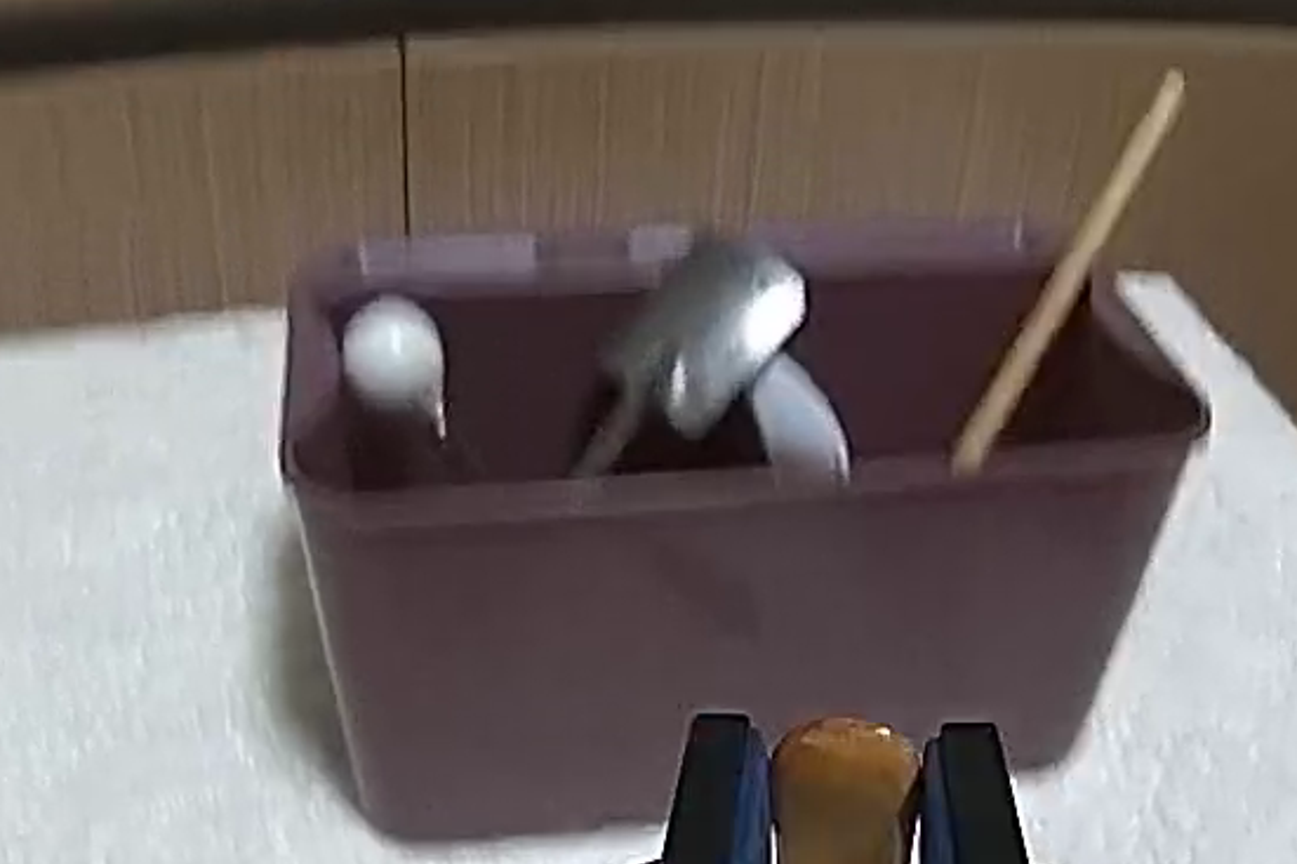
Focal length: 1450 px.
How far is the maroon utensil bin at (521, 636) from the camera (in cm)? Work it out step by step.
Real size: about 17.3 cm
Opposite edges: (305, 545), (1170, 497)
Apparent size = sqrt((1170 - 305)^2 + (545 - 497)^2) = 866 px
Depth = focal length * real size / apparent size = 1450 * 17.3 / 866 = 29.0 cm
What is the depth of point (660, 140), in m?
0.479
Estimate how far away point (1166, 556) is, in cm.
42.1
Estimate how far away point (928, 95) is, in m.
0.503
